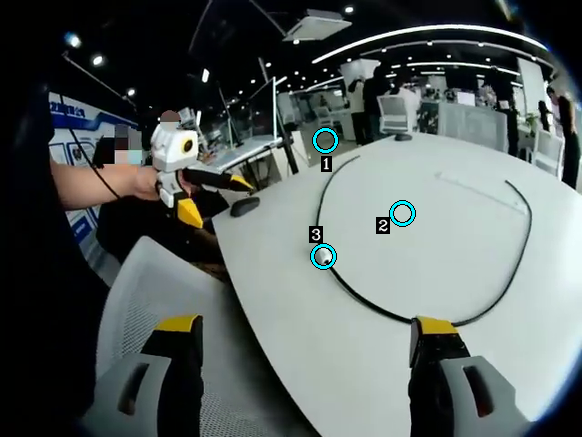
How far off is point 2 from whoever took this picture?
0.36 m

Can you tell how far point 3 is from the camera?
0.31 m

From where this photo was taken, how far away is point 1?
4.38 m

